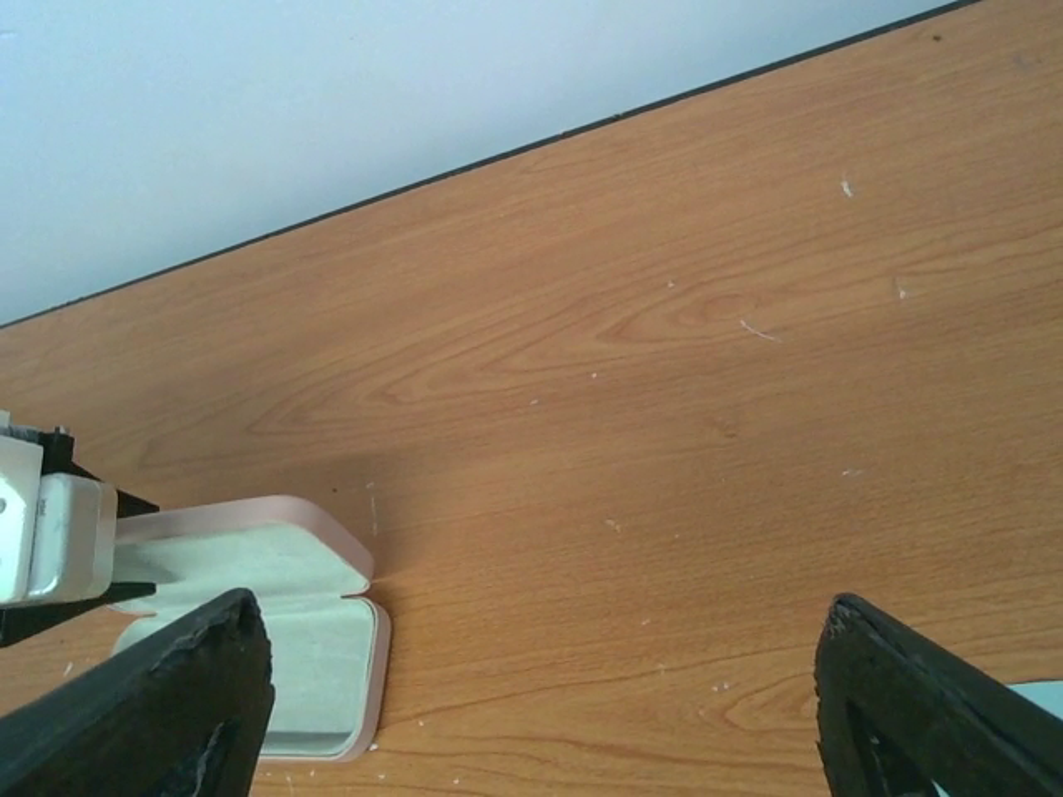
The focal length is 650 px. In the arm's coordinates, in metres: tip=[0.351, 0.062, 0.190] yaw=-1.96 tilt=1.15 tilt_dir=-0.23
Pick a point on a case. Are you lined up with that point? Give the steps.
Case: pixel (278, 547)
Going straight down, the gripper lands at: (707, 770)
Error right in the picture ≈ -0.160 m
Error up in the picture ≈ 0.082 m
Picture right, in the arm's axes = (cos(yaw), sin(yaw)) = (cos(-1.96), sin(-1.96)) = (-0.379, -0.925)
Picture up, in the arm's axes = (-sin(yaw), cos(yaw)) = (0.925, -0.379)
Move = error right * picture right + error up * picture up = -0.160 * (-0.379, -0.925) + 0.082 * (0.925, -0.379) = (0.136, 0.117) m
Goal = tip + move = (0.351, 0.062) + (0.136, 0.117) = (0.487, 0.179) m
Distance to move = sqrt(0.136^2 + 0.117^2) = 0.179 m
Lined up (within 0.02 m)? 0.179 >= 0.02, so no
